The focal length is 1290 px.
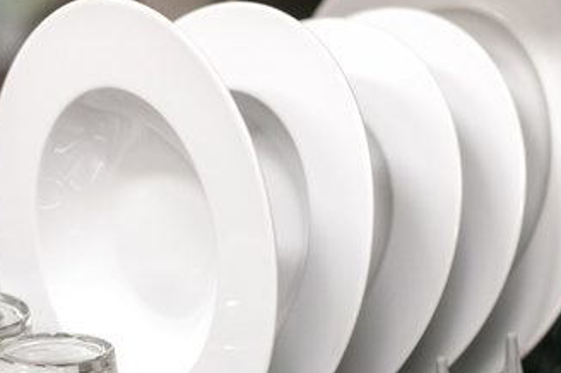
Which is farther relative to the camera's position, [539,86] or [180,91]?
[539,86]

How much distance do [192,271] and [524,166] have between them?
231 mm

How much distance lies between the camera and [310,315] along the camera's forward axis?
78 cm

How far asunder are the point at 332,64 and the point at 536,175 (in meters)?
0.22

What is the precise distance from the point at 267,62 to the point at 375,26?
130 mm

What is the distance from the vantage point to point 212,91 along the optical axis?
0.72 metres

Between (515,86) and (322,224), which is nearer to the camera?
(322,224)

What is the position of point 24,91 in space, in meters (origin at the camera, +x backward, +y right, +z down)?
(-0.86, -0.17, -0.06)

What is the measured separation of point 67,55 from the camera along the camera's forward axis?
81cm

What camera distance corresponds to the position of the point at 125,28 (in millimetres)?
762

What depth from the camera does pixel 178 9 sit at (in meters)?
1.11

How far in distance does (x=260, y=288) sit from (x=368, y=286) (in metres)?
0.15

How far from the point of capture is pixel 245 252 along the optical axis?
725mm

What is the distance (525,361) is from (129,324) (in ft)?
0.98

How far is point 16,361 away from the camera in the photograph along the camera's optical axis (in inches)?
27.8

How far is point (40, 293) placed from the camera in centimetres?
87

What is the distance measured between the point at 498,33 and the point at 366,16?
0.35ft

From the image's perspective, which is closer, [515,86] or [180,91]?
[180,91]

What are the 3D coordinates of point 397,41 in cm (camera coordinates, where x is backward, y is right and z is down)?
(-87, 8, -10)

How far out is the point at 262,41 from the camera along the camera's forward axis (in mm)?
815

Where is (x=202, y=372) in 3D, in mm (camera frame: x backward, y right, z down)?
(-760, -46, 110)
